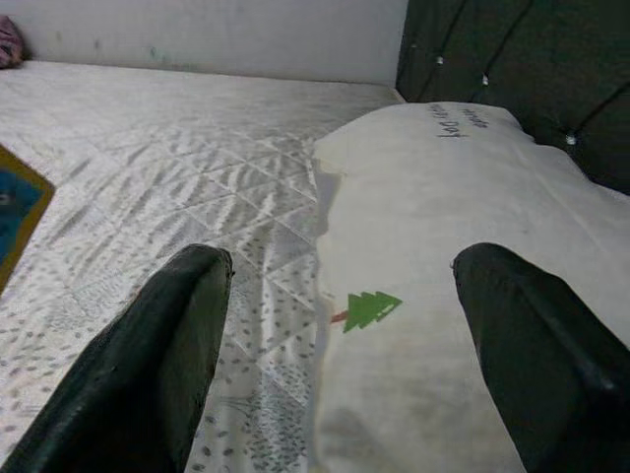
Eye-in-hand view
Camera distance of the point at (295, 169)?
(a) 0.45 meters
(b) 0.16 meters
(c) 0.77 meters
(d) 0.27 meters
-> (c) 0.77 meters
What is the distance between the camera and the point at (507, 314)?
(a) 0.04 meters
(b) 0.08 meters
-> (b) 0.08 meters
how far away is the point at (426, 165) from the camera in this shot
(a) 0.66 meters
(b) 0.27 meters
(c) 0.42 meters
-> (c) 0.42 meters
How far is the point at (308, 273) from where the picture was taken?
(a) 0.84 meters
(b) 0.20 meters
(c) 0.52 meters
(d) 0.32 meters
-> (c) 0.52 meters
